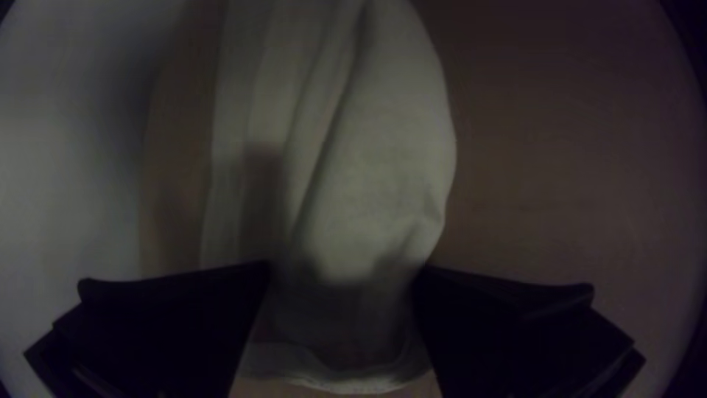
[request] Given pixel (118, 227) and the cloth at (376, 169), return the one farther from the camera.
[reply] pixel (118, 227)
[request] Where along the depth axis is pixel (366, 332), counting from the camera in metres? Roughly is fine. Number only.
[reply] 0.11
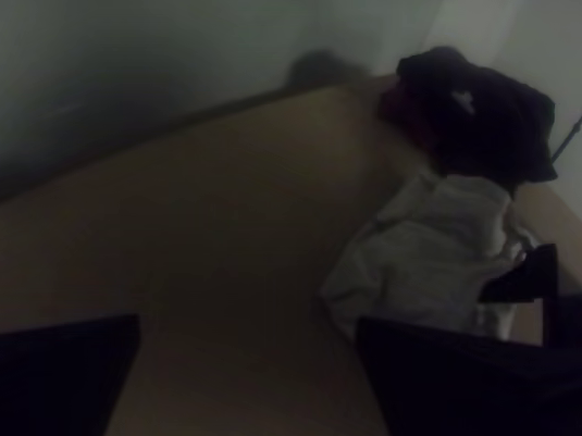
[request] Given pixel (104, 297) and pixel (143, 53), return the one farther from the camera.
[reply] pixel (143, 53)
[request] Where along the depth axis is the t-shirt at (415, 263), counting from the camera in metres? Roughly is fine. Number only.
[reply] 0.43
